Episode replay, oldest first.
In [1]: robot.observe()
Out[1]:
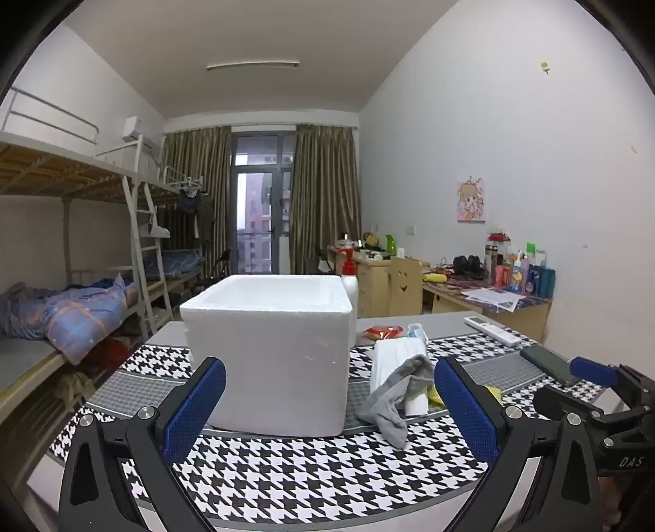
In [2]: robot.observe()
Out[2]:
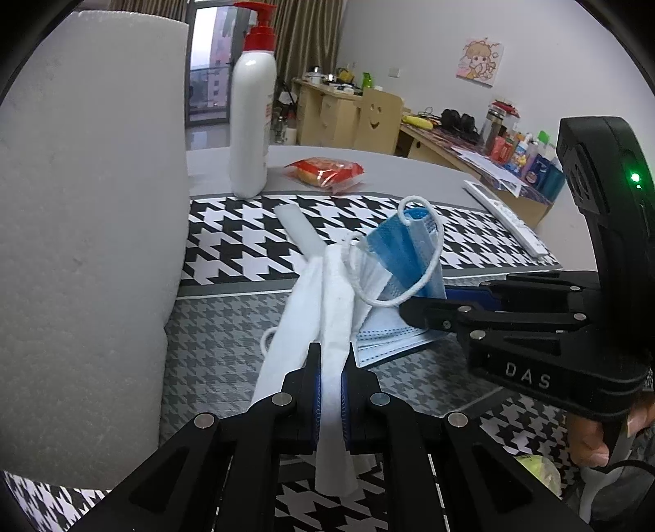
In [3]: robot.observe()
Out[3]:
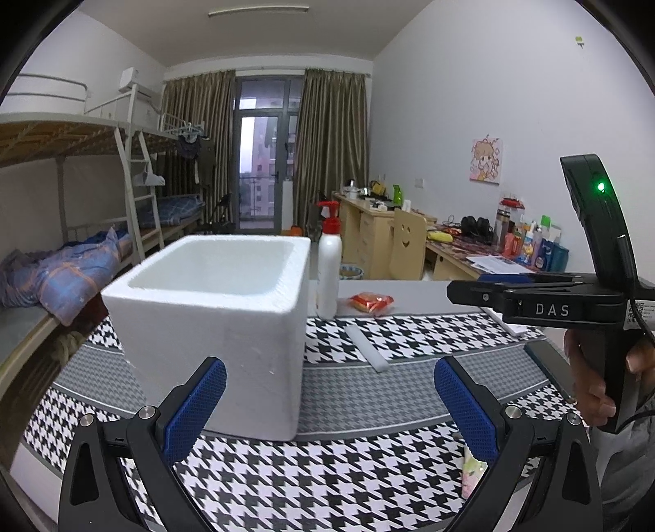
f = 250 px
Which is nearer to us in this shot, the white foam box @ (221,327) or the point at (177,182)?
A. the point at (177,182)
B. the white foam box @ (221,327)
B
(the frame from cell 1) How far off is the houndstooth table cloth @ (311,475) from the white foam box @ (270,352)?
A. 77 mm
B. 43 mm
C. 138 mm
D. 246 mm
C
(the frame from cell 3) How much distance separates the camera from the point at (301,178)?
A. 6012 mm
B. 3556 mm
B
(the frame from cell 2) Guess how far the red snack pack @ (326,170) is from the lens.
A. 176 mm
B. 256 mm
B
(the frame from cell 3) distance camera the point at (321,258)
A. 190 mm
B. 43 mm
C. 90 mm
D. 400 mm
D
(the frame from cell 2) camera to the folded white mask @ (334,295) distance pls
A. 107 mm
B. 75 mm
A
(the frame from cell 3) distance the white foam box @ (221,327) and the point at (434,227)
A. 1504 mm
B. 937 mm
A
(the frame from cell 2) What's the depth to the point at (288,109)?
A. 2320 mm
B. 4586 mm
A
